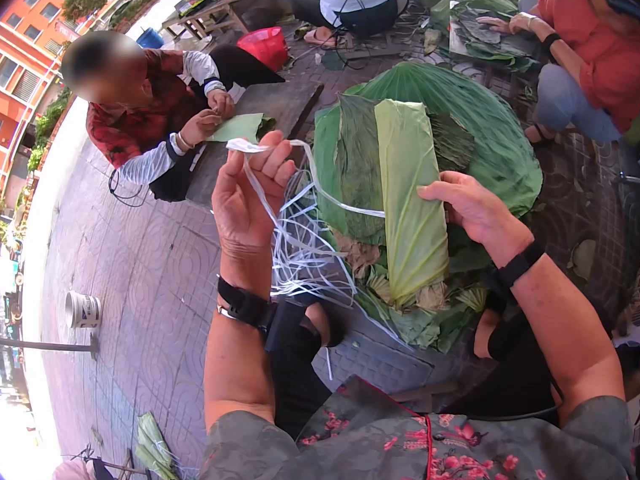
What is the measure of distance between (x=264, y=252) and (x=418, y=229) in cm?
20.6

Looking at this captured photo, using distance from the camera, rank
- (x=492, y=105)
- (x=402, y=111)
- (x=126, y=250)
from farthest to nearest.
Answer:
(x=126, y=250), (x=492, y=105), (x=402, y=111)

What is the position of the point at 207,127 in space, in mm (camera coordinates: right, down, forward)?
(-312, -312, 625)

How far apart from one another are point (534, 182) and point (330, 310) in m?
0.680

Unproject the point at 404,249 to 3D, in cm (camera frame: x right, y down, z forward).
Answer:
(11.4, 1.3, 34.0)

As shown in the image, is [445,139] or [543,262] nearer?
[543,262]

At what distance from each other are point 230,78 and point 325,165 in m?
0.632

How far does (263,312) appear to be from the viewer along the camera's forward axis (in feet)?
0.987

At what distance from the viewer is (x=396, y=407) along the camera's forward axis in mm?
353

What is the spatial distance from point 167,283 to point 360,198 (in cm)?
110.9

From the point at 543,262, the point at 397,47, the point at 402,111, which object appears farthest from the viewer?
the point at 397,47

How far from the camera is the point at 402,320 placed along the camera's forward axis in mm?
739

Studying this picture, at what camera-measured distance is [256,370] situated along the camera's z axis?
0.288 m

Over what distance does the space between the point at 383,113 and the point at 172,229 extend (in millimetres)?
1194

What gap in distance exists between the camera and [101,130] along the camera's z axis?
0.530m

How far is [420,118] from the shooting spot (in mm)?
337

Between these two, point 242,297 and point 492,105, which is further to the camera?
point 492,105

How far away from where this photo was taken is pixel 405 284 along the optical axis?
336 mm

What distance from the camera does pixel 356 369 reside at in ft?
2.498

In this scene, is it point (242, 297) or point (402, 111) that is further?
point (402, 111)

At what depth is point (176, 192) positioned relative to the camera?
713 millimetres

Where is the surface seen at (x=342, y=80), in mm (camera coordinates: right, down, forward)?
(101, -743, 1041)

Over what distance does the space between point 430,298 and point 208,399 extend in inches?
12.76
